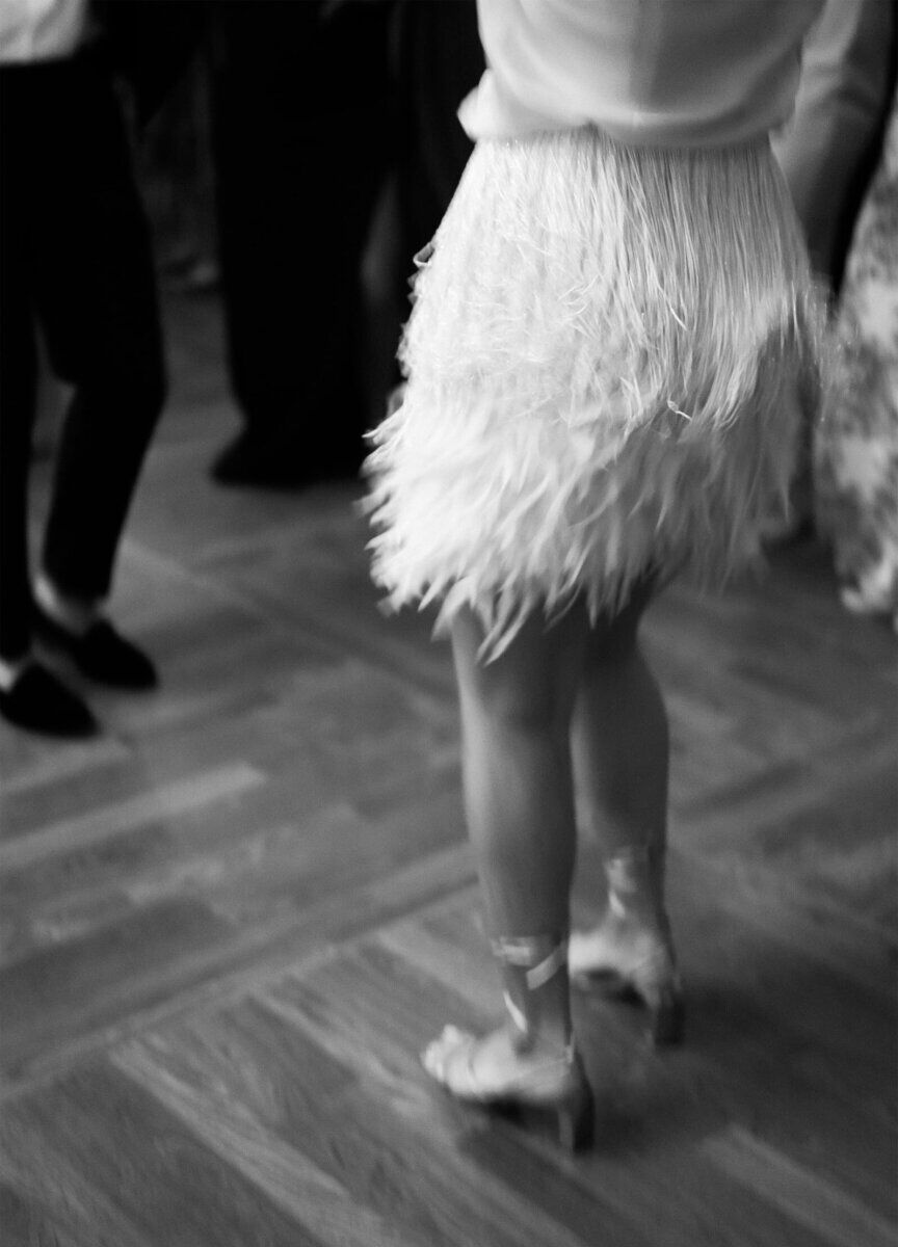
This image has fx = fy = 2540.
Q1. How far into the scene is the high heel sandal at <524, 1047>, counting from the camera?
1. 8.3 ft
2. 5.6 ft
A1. 1. 8.3 ft

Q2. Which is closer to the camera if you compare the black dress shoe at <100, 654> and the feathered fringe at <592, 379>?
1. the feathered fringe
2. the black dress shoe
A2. 1. the feathered fringe

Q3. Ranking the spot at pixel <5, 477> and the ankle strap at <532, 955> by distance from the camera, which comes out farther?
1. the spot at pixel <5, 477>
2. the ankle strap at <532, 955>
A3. 1. the spot at pixel <5, 477>

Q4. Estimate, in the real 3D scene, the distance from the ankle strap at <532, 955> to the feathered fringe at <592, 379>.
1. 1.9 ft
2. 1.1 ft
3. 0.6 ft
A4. 1. 1.9 ft

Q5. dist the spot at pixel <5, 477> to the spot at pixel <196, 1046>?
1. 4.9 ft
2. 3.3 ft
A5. 2. 3.3 ft

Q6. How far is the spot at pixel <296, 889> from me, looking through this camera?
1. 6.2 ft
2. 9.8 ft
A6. 2. 9.8 ft

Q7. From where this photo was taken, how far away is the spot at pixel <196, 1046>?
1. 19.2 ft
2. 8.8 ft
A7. 2. 8.8 ft

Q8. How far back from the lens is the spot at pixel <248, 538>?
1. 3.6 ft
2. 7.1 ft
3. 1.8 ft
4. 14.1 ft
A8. 4. 14.1 ft

